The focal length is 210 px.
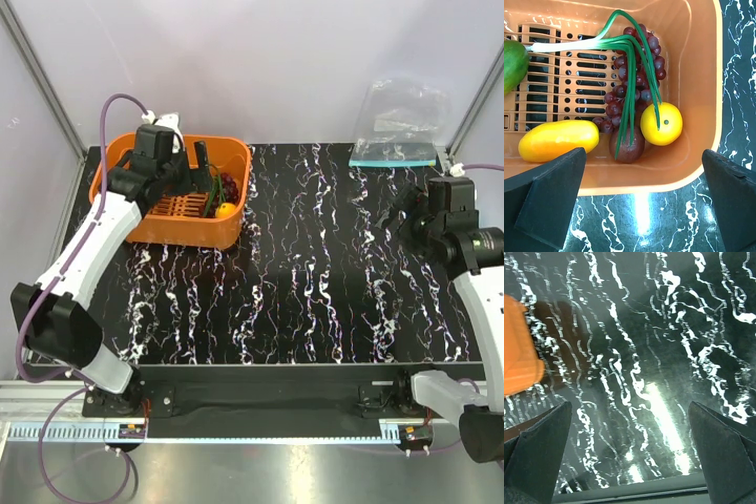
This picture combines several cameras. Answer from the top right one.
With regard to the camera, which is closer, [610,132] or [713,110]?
[713,110]

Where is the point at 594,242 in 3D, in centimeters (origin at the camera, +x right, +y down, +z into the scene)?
(-6.4, 21.1, 37.3)

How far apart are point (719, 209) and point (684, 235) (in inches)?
13.25

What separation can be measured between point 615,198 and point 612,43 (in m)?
0.271

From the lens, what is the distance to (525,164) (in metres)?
0.311

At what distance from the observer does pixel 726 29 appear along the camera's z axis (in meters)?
0.428

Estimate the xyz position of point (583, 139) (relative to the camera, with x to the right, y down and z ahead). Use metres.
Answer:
(-0.068, 0.020, 0.302)

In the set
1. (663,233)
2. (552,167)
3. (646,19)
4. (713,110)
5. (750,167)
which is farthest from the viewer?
(750,167)

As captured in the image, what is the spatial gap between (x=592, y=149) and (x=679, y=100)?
0.529 feet

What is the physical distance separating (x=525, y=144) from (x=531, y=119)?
0.213ft

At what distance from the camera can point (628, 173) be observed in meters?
0.275

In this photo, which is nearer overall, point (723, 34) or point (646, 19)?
point (646, 19)

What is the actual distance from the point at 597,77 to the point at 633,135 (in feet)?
0.499

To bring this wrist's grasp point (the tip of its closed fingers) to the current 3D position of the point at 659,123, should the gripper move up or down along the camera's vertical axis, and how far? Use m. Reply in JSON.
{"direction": "up", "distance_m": 0.024}

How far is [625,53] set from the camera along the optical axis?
1.102 ft

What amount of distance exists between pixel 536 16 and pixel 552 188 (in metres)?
0.351

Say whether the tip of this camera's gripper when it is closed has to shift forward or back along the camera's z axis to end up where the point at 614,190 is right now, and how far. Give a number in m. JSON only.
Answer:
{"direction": "forward", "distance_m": 0.066}

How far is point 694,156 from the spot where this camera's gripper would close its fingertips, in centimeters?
12.9

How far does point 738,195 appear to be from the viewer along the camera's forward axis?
0.295ft

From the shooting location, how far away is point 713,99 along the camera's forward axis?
24.0 centimetres

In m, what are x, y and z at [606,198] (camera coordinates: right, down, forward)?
(-0.043, 0.134, 0.379)

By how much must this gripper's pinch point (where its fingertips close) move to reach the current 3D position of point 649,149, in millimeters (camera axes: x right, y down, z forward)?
(25, 20, 213)

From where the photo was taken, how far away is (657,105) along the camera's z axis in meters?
0.279

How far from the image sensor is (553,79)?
353 millimetres

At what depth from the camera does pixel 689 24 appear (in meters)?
0.290

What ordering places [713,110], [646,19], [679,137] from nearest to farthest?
[713,110] < [679,137] < [646,19]
